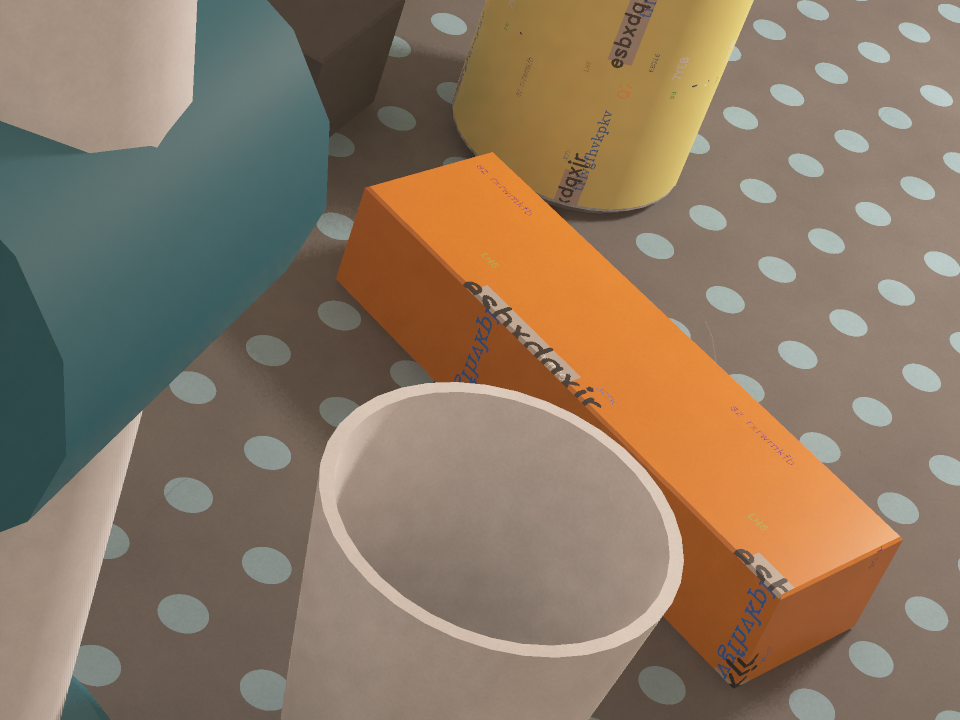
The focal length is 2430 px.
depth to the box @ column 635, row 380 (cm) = 62
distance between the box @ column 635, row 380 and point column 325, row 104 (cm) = 14
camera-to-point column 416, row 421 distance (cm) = 51
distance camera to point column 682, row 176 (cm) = 76
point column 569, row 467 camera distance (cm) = 52
